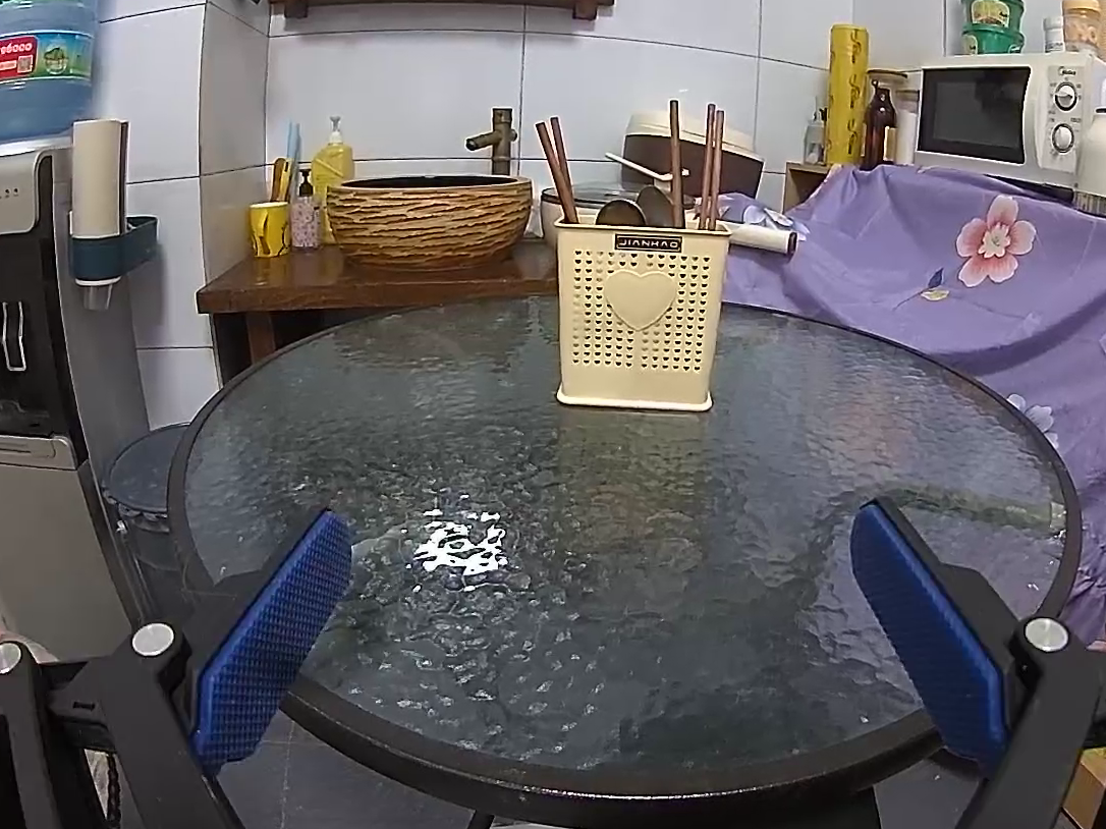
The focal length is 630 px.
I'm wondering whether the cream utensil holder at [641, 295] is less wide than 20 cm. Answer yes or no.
yes
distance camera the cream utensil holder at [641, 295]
approx. 50.6 cm
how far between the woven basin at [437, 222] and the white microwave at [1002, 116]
approx. 104.5 cm
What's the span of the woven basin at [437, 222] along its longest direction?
approx. 34.7 cm
